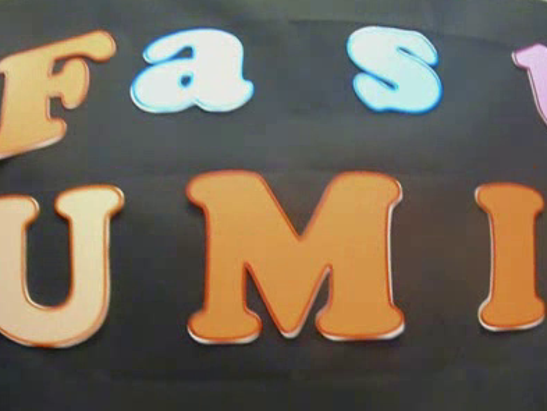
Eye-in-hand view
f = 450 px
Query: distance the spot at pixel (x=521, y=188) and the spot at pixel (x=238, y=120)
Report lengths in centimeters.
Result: 52.8 centimetres
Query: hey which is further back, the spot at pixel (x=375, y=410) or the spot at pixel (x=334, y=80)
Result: the spot at pixel (x=334, y=80)
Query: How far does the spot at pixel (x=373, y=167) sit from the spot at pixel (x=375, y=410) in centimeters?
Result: 46.7 centimetres
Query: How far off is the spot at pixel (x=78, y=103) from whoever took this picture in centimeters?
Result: 76.2 centimetres
